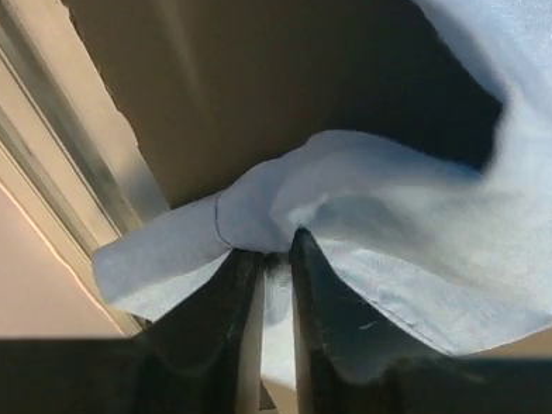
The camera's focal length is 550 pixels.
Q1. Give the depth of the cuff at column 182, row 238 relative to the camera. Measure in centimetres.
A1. About 14.2 centimetres.

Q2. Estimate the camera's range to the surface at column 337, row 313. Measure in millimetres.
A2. I'd say 91 millimetres.

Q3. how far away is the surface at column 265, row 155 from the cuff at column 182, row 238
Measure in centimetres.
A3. They're about 3.1 centimetres apart.

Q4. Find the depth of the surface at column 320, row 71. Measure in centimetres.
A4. That's 11.5 centimetres.

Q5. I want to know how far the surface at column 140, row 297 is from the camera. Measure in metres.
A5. It's 0.151 metres away.

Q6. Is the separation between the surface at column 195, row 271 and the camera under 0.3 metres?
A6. yes

